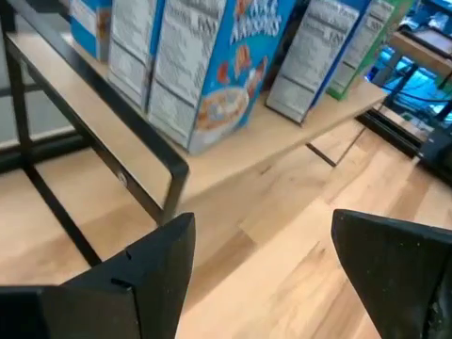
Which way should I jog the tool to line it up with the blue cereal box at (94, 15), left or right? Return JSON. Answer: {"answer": "left"}
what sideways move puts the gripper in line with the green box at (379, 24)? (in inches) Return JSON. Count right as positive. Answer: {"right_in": 5.3}
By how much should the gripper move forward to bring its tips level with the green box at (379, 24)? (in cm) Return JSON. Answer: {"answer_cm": 24.2}
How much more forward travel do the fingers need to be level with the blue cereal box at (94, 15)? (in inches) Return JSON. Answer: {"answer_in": 5.5}
